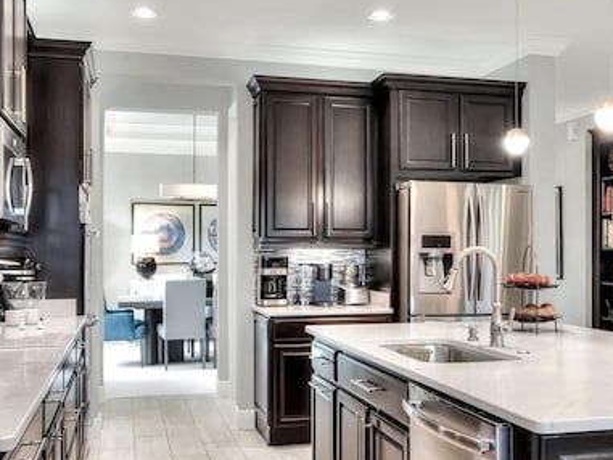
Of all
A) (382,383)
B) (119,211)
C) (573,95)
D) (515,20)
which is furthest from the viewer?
(119,211)

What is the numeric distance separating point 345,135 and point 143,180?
524 cm

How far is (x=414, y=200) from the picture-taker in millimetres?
4742

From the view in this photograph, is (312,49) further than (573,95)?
No

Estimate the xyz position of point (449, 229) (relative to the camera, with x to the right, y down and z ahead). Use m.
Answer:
(0.98, 0.00, 4.80)

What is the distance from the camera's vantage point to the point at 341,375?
3.06m

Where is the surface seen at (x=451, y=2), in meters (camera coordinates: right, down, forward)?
(0.89, -1.39, 4.32)

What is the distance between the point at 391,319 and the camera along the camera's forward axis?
4.91 metres

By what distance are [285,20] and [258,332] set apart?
218 centimetres

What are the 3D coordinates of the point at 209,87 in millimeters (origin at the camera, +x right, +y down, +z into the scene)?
(-798, -1178, 5899)

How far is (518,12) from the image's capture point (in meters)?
4.47

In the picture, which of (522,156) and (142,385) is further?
(142,385)

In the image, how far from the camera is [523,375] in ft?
7.09

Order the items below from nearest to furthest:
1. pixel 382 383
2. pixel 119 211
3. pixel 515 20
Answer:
pixel 382 383 → pixel 515 20 → pixel 119 211

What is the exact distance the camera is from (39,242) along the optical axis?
13.2 ft

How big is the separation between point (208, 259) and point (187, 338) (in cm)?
183

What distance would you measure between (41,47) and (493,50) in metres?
3.18

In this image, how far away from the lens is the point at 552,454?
1640mm

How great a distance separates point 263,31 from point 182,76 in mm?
751

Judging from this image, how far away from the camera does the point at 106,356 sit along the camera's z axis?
869cm

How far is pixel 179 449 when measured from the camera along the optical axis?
15.2ft

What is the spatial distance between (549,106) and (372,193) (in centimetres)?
146

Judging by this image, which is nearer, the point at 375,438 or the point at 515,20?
the point at 375,438
